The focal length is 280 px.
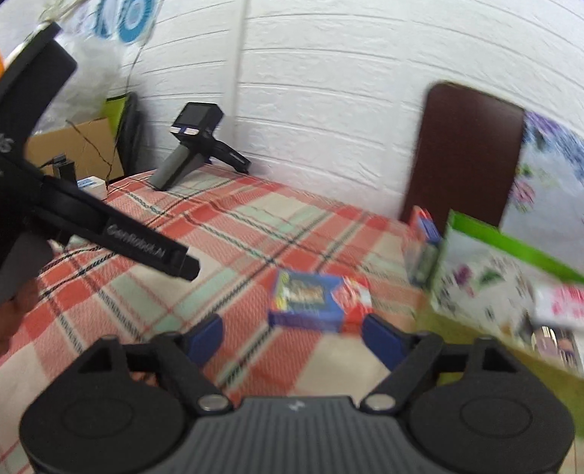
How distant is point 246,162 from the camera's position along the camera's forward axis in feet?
1.742

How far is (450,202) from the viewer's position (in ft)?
1.324

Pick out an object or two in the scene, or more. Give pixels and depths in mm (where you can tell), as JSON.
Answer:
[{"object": "floral pouch", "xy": [487, 284], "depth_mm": 221}, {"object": "grey handle", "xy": [190, 151], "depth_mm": 481}, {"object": "green box", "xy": [498, 333]}]

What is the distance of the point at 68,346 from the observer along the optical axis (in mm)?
161

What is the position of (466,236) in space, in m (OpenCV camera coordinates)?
(0.217, -0.004, 0.305)

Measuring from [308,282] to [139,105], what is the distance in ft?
2.596

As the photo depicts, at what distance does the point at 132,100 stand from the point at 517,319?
3.093 ft

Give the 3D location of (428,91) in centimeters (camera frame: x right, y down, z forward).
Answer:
(21.3, -23.4, 36.5)

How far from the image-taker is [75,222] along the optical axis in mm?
92

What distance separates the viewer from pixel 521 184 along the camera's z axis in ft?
1.066

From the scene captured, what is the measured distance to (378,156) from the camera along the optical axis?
1.496 feet

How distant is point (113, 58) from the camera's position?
566 mm

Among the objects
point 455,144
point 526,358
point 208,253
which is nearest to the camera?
point 526,358

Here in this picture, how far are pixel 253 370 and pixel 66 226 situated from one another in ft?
0.502

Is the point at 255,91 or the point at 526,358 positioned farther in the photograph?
the point at 255,91

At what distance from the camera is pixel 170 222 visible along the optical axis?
14.04 inches

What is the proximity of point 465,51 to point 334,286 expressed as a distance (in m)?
0.424

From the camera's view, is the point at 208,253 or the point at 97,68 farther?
the point at 97,68
